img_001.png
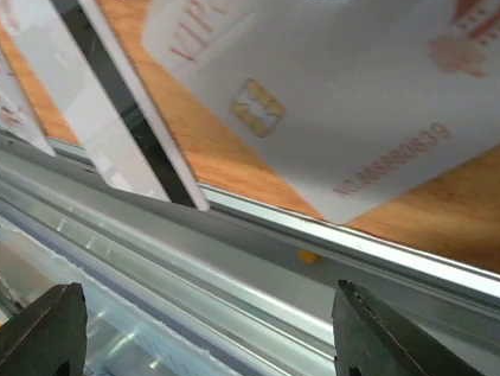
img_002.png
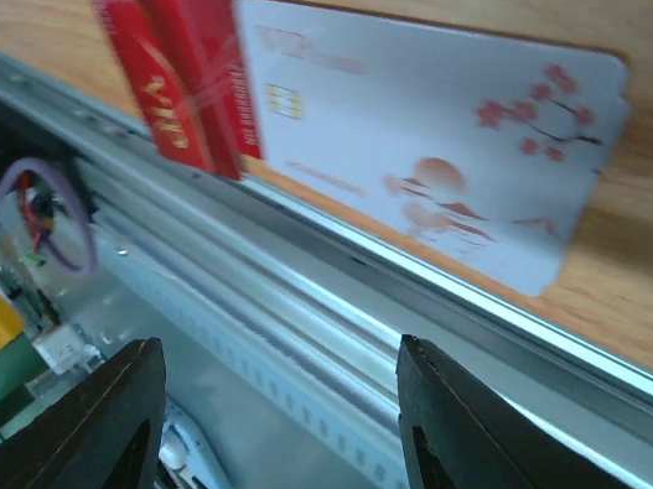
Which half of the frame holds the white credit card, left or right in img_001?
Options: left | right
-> left
